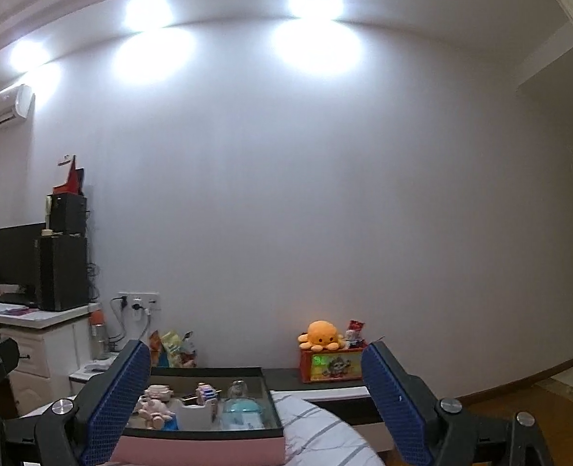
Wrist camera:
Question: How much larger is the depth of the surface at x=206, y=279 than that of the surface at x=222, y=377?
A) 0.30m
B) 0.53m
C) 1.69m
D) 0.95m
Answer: D

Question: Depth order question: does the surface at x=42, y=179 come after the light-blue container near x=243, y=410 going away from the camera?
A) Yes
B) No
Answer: A

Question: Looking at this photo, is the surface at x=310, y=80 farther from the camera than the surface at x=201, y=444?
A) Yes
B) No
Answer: A

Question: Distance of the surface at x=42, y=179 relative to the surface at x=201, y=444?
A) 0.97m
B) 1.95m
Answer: B

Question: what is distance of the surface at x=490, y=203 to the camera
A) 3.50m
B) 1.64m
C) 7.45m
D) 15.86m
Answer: B

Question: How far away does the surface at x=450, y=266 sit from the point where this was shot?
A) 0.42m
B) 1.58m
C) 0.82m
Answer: B

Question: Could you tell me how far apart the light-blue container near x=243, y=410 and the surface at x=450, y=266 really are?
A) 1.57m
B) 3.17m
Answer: A

